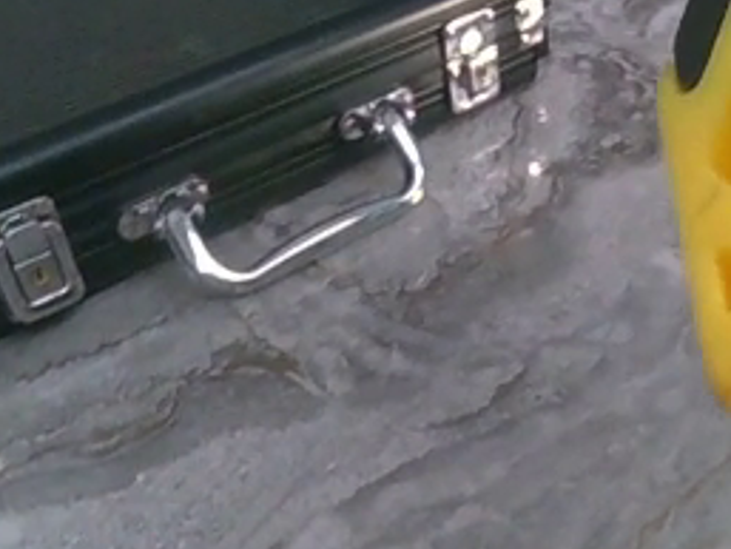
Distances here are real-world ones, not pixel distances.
From point (499, 29) to point (288, 442) it is 8.5 in.
Point (300, 448) lies at roughly 13.8 in from the camera.
Measured from the camera, point (499, 29) is 18.9 in away.
